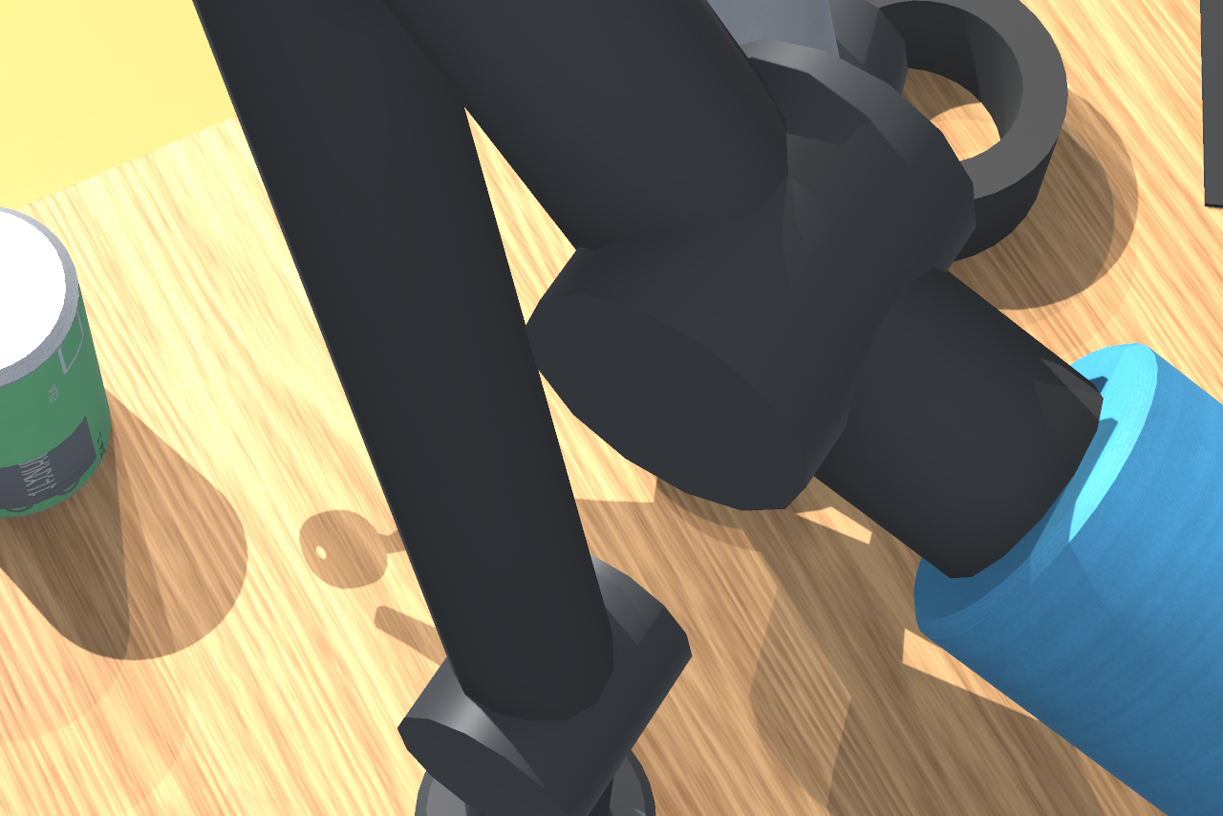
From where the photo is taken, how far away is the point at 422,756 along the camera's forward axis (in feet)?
2.846

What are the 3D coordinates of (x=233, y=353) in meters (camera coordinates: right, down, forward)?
(-0.146, -0.021, 1.085)

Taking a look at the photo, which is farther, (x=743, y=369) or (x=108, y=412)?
(x=108, y=412)

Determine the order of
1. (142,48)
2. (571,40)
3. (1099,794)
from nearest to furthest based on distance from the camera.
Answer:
(571,40) < (1099,794) < (142,48)

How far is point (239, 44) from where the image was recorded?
0.582 metres

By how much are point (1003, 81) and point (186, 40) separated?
86.4 cm

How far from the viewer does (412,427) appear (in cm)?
69.8

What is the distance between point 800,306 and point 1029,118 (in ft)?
1.932

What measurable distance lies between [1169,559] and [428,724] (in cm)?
34.6

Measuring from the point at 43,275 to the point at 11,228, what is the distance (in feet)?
0.073

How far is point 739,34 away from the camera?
0.858m

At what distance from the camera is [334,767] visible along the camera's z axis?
101.1cm

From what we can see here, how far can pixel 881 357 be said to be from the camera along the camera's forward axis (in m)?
0.541

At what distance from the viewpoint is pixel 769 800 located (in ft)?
3.326

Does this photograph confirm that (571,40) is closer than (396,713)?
Yes

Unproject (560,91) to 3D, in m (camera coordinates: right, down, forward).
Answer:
(-0.009, -0.058, 0.515)

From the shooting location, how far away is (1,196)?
1.802m

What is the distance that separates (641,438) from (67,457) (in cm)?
50.4

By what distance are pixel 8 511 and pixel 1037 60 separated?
1.419 feet

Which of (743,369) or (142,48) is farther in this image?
(142,48)

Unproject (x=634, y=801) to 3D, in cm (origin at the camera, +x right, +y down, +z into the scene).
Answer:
(0.8, 13.6, 97.5)

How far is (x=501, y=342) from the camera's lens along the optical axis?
689 mm

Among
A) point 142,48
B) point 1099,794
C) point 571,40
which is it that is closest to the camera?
point 571,40
